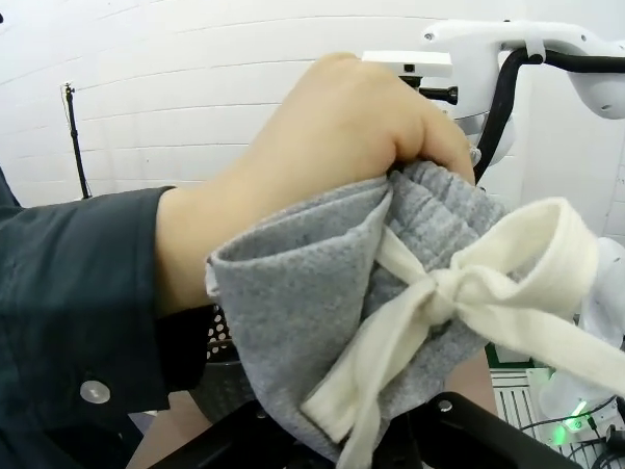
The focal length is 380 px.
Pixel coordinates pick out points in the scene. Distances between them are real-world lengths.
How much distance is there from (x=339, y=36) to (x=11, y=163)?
234.1 cm

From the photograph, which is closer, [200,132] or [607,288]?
[607,288]

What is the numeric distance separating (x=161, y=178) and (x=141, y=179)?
135 millimetres

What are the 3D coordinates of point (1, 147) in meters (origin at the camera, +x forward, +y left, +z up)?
(1.971, 2.225, 0.625)

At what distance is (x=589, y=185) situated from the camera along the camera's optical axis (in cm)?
143.0

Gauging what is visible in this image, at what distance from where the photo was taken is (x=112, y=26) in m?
1.521

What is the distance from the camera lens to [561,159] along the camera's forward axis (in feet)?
4.635

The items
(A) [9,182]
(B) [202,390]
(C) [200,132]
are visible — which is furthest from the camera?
(A) [9,182]

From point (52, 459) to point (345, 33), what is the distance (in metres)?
1.644

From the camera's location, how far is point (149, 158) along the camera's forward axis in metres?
1.830

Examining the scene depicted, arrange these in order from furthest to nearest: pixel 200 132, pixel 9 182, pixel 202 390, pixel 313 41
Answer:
pixel 9 182, pixel 200 132, pixel 313 41, pixel 202 390

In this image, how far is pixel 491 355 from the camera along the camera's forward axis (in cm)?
147.3

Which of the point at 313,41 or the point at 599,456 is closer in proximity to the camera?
the point at 599,456

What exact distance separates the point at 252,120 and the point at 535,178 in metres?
1.318

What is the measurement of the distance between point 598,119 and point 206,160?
1.880 meters

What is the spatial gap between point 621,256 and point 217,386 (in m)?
0.702

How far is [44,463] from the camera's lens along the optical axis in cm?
33.5

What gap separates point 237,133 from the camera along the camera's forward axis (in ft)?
5.541

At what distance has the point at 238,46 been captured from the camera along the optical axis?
4.948 ft

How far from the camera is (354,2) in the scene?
135.9 centimetres

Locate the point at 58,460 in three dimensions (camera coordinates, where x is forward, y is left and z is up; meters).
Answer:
(0.360, 0.347, -0.308)

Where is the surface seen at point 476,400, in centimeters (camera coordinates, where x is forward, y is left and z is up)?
(56.8, -28.6, -29.0)

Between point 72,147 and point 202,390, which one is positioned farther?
point 72,147
